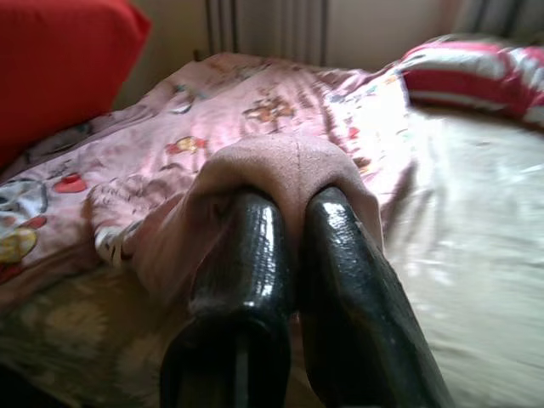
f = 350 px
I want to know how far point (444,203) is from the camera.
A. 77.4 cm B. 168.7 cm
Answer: A
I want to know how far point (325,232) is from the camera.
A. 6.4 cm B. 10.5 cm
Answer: A
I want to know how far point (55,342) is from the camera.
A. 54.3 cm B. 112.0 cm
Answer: A
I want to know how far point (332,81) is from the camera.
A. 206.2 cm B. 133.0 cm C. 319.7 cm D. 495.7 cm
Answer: B
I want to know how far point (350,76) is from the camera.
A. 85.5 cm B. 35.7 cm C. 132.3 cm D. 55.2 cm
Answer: C
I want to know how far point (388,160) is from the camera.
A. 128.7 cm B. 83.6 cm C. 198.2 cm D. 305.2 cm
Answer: B
